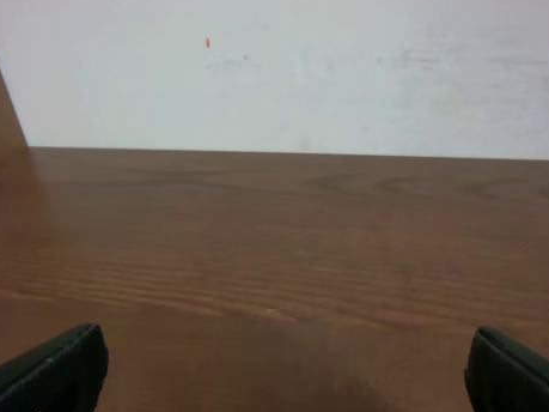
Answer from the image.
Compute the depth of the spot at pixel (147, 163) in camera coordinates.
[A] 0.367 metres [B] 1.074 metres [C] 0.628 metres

[C] 0.628 metres

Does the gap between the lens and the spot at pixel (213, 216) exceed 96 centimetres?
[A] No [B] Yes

[A] No

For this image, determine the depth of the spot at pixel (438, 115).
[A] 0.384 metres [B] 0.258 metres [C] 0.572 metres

[C] 0.572 metres

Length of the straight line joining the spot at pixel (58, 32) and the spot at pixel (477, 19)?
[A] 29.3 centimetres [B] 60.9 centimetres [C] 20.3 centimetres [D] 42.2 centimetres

[B] 60.9 centimetres

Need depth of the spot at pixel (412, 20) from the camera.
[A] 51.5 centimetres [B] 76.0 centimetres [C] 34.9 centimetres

[A] 51.5 centimetres

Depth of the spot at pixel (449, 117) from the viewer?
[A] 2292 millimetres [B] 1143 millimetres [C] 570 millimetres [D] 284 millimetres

[C] 570 millimetres

